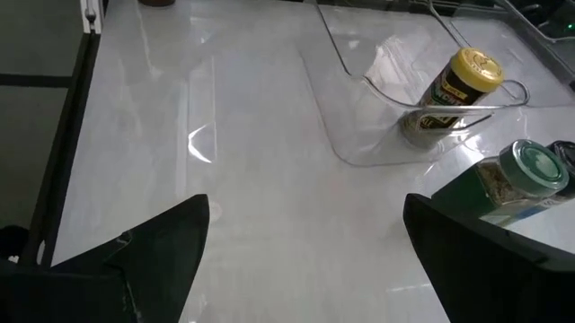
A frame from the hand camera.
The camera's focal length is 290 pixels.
For a straight-on approach to the yellow jar located at (463,90), what lateral and vertical repositioning does the gripper need first in cm?
right: 16.5 cm; up: 2.1 cm
Determine the axial distance between the fingertips and the green jar located at (526,175). Measure in cm.
9.5 cm
I need to line up with the green jar located at (526,175). How far sideways in cm?
right: 16.3 cm
